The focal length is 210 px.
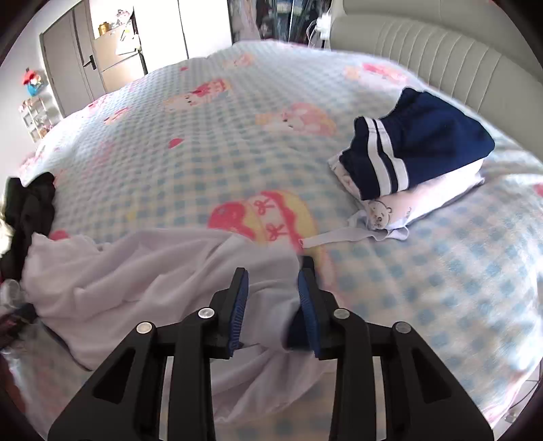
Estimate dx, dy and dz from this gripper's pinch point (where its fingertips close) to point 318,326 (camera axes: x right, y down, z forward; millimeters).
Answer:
(18, 3, -59)

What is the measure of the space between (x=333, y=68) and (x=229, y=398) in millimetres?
708

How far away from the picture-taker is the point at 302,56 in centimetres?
58.4

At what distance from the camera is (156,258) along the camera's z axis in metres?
0.166

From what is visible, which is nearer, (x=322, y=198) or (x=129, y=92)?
(x=322, y=198)

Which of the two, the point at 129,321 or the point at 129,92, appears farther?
the point at 129,92

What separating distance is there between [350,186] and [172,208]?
239 millimetres

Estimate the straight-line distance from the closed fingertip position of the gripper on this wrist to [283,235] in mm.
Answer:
104

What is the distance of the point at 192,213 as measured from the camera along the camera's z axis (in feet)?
0.845

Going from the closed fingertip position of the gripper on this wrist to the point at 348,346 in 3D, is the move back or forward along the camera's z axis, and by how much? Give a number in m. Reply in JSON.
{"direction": "back", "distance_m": 0.071}

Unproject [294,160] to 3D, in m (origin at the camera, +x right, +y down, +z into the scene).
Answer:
(0.038, -0.092, 0.309)

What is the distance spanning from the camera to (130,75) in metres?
1.262

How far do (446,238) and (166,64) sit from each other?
81.57 inches

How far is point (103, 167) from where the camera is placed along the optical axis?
0.366 m

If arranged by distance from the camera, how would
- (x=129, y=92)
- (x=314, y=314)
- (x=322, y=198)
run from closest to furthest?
1. (x=314, y=314)
2. (x=322, y=198)
3. (x=129, y=92)

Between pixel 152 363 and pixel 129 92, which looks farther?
pixel 129 92

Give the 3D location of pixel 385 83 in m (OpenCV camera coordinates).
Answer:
(0.280, -0.331, 0.366)

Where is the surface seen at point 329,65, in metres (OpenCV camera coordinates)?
(0.180, -0.466, 0.479)

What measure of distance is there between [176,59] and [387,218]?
1.975 meters

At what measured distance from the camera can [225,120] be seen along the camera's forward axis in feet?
1.357

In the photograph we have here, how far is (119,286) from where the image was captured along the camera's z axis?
0.154 meters

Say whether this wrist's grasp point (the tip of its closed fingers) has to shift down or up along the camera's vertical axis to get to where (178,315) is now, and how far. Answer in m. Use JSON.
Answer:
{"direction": "down", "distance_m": 0.040}

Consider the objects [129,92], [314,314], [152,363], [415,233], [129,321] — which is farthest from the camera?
[129,92]

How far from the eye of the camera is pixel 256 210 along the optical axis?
254mm

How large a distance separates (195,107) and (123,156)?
232mm

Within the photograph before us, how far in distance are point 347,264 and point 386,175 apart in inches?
3.93

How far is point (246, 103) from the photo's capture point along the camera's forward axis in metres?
0.452
